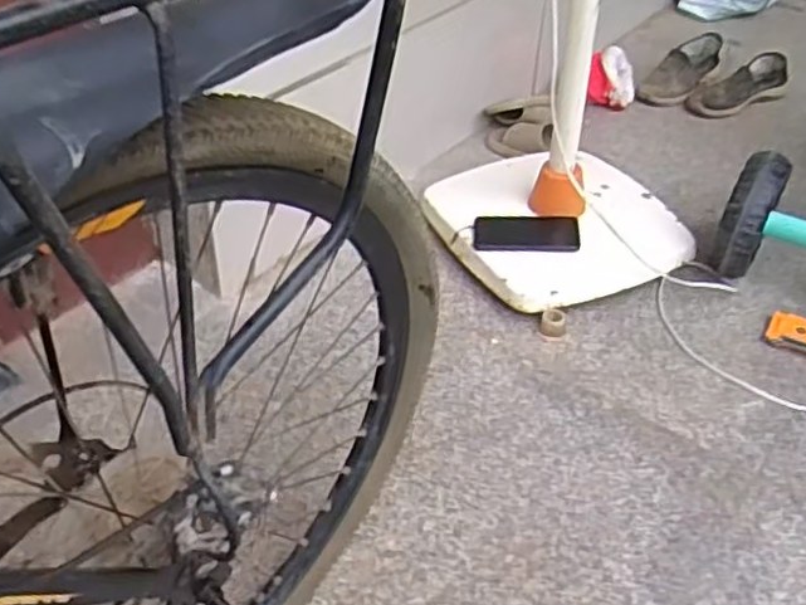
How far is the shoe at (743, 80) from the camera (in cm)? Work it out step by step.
Edges: (690, 112), (786, 57)
Real span parallel to the image plane ≈ 23.2 cm
Apparent span = sqrt((786 - 690)^2 + (112 - 57)^2) = 111 px
Focal length ≈ 810 px
Distance = focal length * real span / apparent span = 810 * 23.2 / 111 = 169.3 cm
